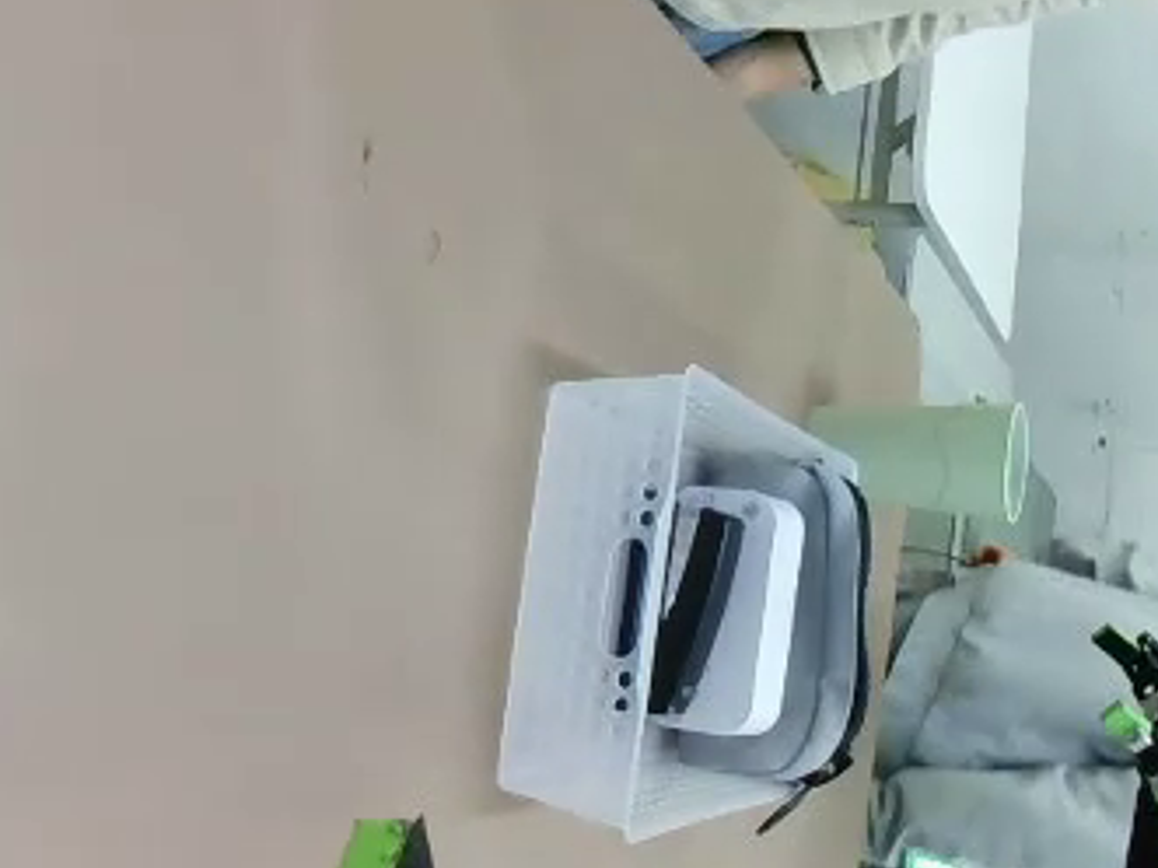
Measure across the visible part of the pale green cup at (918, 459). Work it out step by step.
Real size: about 7.3 cm
Opposite edges: (918, 407), (918, 505)
Size in the image = 505 - 407 = 98 px
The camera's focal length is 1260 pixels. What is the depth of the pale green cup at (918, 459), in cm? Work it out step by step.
Depth = focal length * real size / size in the image = 1260 * 7.3 / 98 = 93.9 cm
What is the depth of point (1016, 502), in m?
0.88
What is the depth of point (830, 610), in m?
0.73
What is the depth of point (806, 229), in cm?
90.6
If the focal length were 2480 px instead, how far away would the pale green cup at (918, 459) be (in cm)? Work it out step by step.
Depth = focal length * real size / size in the image = 2480 * 7.3 / 98 = 184.7 cm
